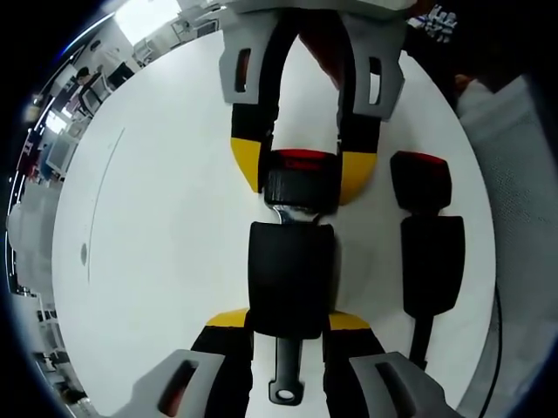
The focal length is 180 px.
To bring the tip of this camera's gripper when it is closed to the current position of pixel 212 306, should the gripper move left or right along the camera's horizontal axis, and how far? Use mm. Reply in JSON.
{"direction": "left", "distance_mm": 65}

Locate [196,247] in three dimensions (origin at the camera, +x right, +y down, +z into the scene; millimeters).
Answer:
(-78, 22, 144)

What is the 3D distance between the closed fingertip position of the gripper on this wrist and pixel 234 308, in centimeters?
4.8

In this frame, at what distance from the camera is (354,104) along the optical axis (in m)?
0.079

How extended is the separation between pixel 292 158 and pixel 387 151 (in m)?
0.094

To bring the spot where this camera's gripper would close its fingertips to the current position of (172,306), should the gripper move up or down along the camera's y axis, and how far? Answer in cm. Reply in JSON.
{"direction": "down", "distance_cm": 1.9}

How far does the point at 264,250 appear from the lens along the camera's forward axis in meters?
0.105

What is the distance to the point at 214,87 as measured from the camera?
0.192 m

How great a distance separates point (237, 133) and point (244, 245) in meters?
0.082

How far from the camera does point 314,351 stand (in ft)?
0.381

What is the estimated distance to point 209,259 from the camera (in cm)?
14.0

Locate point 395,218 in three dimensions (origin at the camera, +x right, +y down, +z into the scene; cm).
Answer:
(8.7, -0.3, 13.1)

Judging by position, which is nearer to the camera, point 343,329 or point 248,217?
point 343,329

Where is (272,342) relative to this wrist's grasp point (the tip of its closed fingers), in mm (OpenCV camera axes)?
(-15, 34, 5)

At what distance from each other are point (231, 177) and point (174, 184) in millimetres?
66

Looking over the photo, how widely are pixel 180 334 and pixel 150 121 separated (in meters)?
0.298

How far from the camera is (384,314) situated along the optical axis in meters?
0.116

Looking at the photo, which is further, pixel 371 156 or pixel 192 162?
pixel 192 162

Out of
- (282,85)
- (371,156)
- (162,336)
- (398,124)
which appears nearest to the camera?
(371,156)

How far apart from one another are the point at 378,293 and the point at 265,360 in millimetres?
104

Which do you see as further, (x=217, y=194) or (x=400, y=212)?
(x=217, y=194)

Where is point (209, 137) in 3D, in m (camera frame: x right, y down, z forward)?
(-0.082, -0.090, 0.169)

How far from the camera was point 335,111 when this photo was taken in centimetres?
15.9

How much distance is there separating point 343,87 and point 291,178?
0.068 metres

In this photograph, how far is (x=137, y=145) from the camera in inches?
7.47

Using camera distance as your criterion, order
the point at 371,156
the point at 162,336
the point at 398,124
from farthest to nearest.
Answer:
the point at 398,124 → the point at 162,336 → the point at 371,156

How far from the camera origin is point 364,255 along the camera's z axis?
128 millimetres
